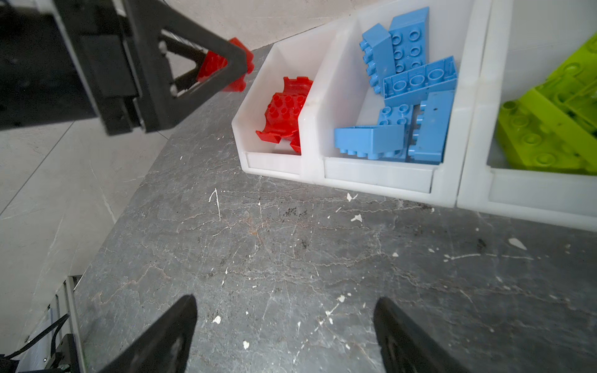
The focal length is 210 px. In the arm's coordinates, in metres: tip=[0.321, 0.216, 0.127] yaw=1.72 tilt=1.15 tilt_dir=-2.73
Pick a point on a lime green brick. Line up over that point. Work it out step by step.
Lime green brick: pixel (533, 140)
Going straight down, the gripper lands at: (353, 321)
Gap right in the image ≈ 0.153 m
Gap up in the image ≈ 0.093 m
Image right, in the arm's axes = (cos(yaw), sin(yaw)) = (cos(1.72), sin(1.72)) = (-0.149, 0.989)
Image up, in the arm's axes = (-sin(yaw), cos(yaw)) = (-0.989, -0.149)
Move = gap right * image right + gap up * image up = 0.153 * (-0.149, 0.989) + 0.093 * (-0.989, -0.149) = (-0.115, 0.137) m
New position = tip + move = (0.321, 0.216) + (-0.115, 0.137) = (0.206, 0.353) m
Distance to move = sqrt((-0.115)^2 + 0.137^2) = 0.179 m
Lined up before moving (within 0.02 m)? 0.179 >= 0.02, so no
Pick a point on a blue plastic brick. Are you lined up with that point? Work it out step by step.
Blue plastic brick: pixel (409, 86)
Going straight down, the gripper lands at: (353, 321)
Gap right in the image ≈ 0.108 m
Gap up in the image ≈ 0.198 m
Image right, in the arm's axes = (cos(yaw), sin(yaw)) = (cos(1.72), sin(1.72)) = (-0.149, 0.989)
Image up, in the arm's axes = (-sin(yaw), cos(yaw)) = (-0.989, -0.149)
Move = gap right * image right + gap up * image up = 0.108 * (-0.149, 0.989) + 0.198 * (-0.989, -0.149) = (-0.212, 0.077) m
New position = tip + move = (0.321, 0.216) + (-0.212, 0.077) = (0.109, 0.293) m
Distance to move = sqrt((-0.212)^2 + 0.077^2) = 0.226 m
Lined up (within 0.02 m)? 0.226 >= 0.02, so no
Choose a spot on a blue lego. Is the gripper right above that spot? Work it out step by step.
Blue lego: pixel (409, 27)
Going straight down, the gripper lands at: (353, 321)
Gap right in the image ≈ 0.118 m
Gap up in the image ≈ 0.218 m
Image right, in the arm's axes = (cos(yaw), sin(yaw)) = (cos(1.72), sin(1.72)) = (-0.149, 0.989)
Image up, in the arm's axes = (-sin(yaw), cos(yaw)) = (-0.989, -0.149)
Move = gap right * image right + gap up * image up = 0.118 * (-0.149, 0.989) + 0.218 * (-0.989, -0.149) = (-0.233, 0.084) m
New position = tip + move = (0.321, 0.216) + (-0.233, 0.084) = (0.088, 0.300) m
Distance to move = sqrt((-0.233)^2 + 0.084^2) = 0.248 m
Lined up (within 0.02 m)? 0.248 >= 0.02, so no
